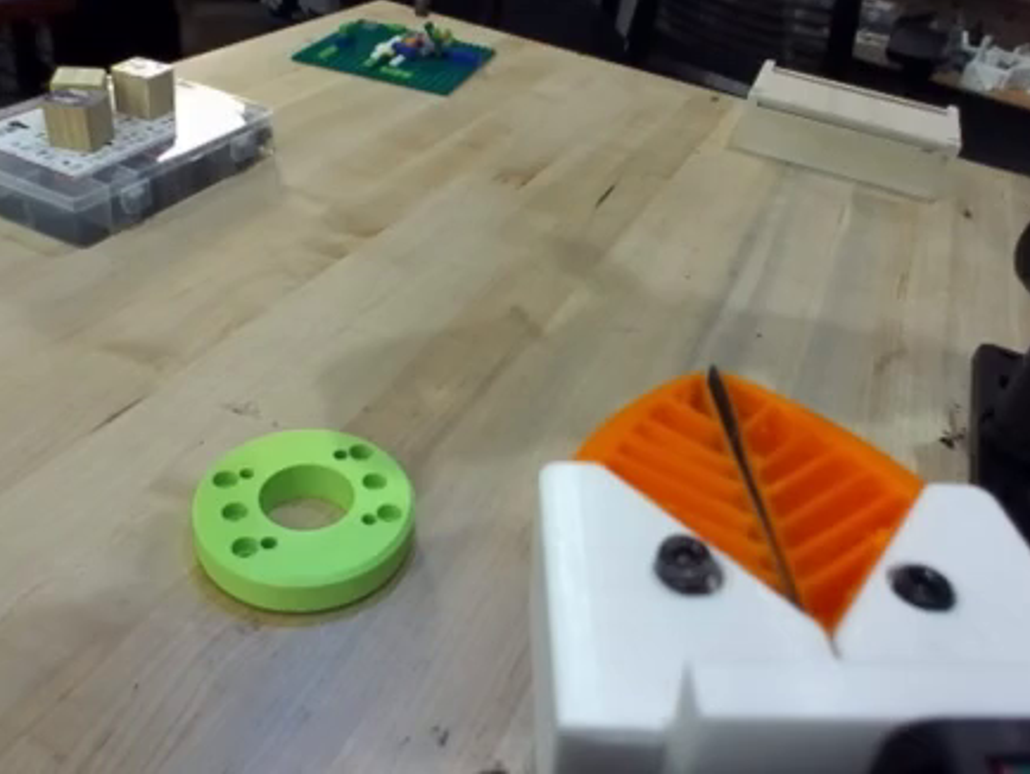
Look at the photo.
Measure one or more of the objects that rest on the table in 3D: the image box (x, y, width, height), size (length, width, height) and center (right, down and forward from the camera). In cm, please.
- green ring: [192, 430, 221, 183], [8.2, 8.0, 2.1], [-8.3, 5.5, 34.6] cm

